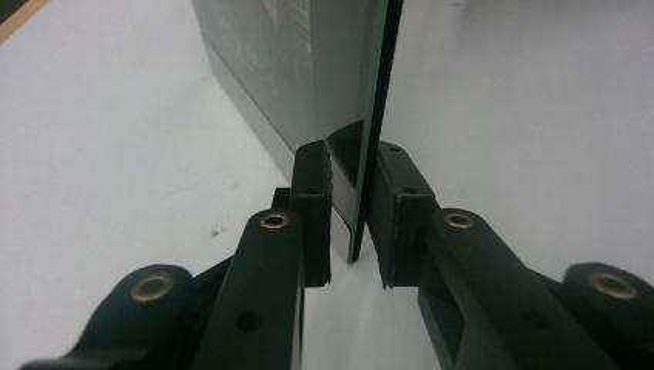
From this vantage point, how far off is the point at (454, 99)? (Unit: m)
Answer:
Roughly 0.174 meters.
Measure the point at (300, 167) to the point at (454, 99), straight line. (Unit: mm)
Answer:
Best guess: 115 millimeters.
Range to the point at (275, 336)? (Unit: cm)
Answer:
Around 5.0 centimeters.
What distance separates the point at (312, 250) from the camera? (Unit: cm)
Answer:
About 8.3 centimeters from the camera.
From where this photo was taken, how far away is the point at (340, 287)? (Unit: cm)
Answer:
It's roughly 13.8 centimeters from the lens.
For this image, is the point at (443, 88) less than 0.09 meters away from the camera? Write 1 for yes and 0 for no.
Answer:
0
